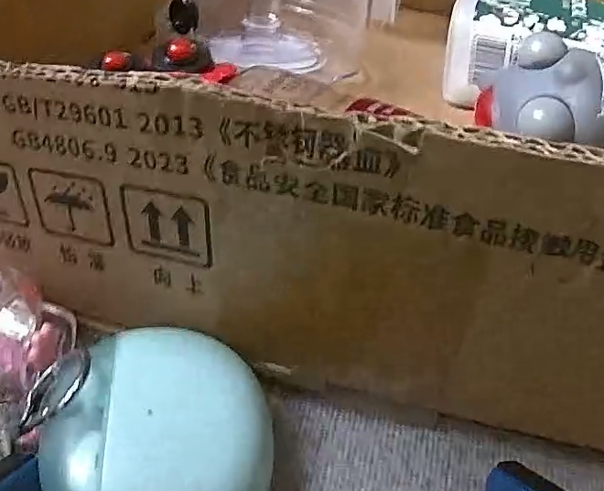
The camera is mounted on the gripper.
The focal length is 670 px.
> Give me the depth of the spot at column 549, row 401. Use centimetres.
The spot at column 549, row 401 sits about 14.4 centimetres away.
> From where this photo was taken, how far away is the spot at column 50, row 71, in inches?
Roughly 5.1 inches.
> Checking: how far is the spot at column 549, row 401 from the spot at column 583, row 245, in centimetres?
About 4.4 centimetres.
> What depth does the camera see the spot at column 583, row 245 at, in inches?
It's 4.6 inches away.
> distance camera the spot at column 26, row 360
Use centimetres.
It's about 15.1 centimetres away.
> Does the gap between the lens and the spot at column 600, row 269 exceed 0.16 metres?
no
